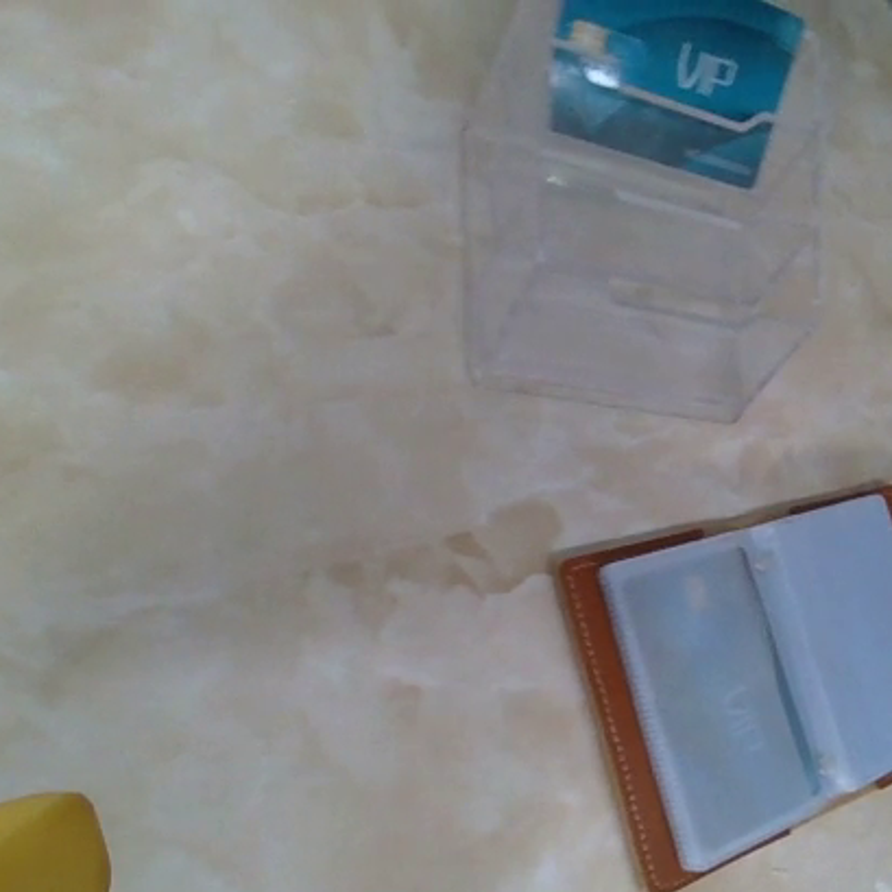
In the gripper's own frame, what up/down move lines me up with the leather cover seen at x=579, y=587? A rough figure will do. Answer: 6 centimetres down
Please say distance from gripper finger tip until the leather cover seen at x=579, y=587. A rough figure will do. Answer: roughly 17 centimetres
